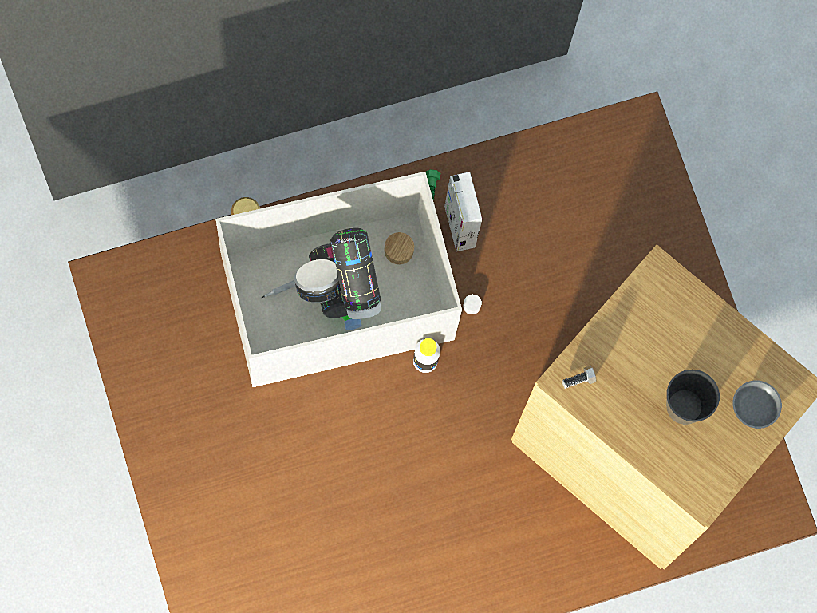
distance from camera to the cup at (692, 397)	3.55 m
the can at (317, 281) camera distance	3.87 m
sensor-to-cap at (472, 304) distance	4.04 m
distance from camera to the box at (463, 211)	3.92 m
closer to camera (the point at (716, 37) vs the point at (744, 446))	the point at (744, 446)
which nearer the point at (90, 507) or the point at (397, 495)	the point at (397, 495)
